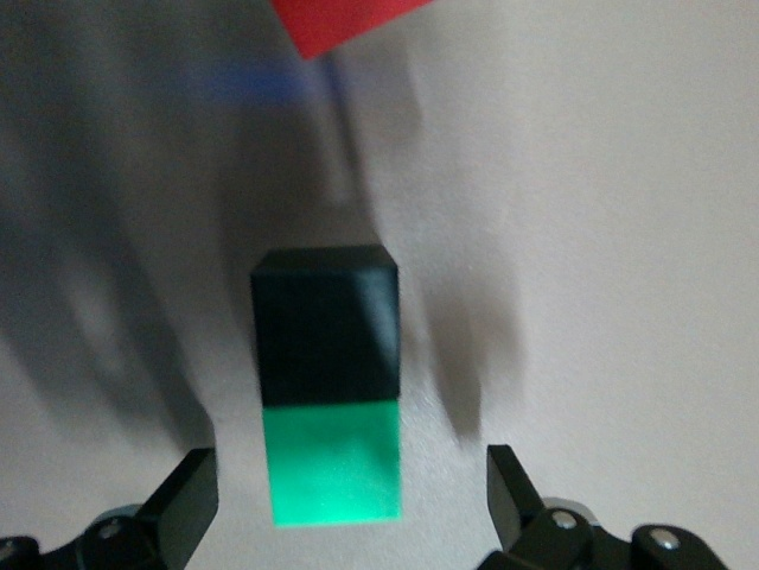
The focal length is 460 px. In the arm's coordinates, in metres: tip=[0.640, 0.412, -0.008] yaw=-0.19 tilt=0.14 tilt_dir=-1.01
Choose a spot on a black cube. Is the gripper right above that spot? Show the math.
Black cube: at (325, 302)
Going straight down, the gripper lands at: (352, 454)
Error right in the image ≈ -0.006 m
Error up in the image ≈ 0.065 m
Image right, in the arm's axes = (cos(yaw), sin(yaw)) = (cos(-0.19), sin(-0.19)) = (0.982, -0.189)
Image up, in the arm's axes = (-sin(yaw), cos(yaw)) = (0.189, 0.982)
Move = error right · image right + error up · image up = -0.006 · (0.982, -0.189) + 0.065 · (0.189, 0.982) = (0.006, 0.065) m
Goal = tip + move = (0.640, 0.412) + (0.006, 0.065) = (0.646, 0.477) m
Distance to move = √(0.006² + 0.065²) = 0.065 m
Lined up (within 0.02 m)? 0.065 ≥ 0.02, so no
